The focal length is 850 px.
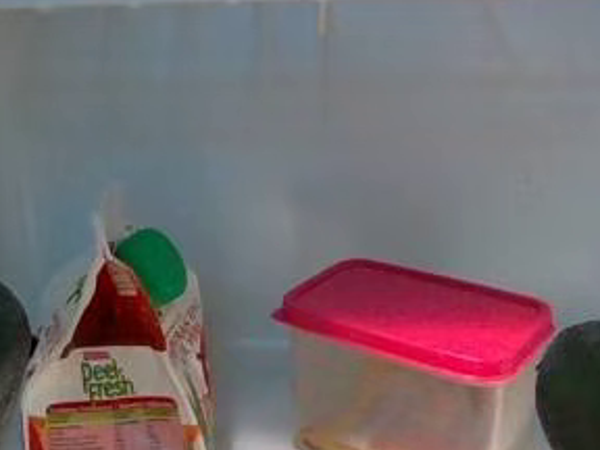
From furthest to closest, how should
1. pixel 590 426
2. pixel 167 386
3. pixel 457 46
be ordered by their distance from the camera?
pixel 457 46 > pixel 167 386 > pixel 590 426

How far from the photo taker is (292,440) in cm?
35.0

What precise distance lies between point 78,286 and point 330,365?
9.9 centimetres

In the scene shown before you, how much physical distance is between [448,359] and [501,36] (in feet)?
0.50

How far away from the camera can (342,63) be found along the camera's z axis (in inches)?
14.81

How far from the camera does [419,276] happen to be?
0.35 m

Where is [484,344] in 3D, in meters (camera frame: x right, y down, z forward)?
(0.063, 0.042, 0.295)

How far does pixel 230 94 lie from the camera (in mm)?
384

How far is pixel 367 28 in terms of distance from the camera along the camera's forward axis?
368 mm

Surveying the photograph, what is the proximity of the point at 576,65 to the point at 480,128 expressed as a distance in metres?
0.05

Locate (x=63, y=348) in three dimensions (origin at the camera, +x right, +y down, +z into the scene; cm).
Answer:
(-8.2, 4.3, 28.4)

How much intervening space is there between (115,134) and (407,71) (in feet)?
0.45

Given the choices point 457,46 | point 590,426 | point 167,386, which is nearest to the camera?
point 590,426

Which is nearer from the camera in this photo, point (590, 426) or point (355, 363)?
point (590, 426)

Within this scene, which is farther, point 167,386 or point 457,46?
point 457,46

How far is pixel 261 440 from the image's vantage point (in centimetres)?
34.8

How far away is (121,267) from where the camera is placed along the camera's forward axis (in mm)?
282

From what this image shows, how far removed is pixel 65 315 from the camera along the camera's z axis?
0.944 feet

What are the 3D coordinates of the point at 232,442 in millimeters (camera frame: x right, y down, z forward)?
(-29, 91, 346)

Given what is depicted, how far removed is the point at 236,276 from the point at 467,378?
152 mm

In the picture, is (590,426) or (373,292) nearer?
(590,426)

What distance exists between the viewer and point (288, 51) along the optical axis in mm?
375

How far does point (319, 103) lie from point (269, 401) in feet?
0.45
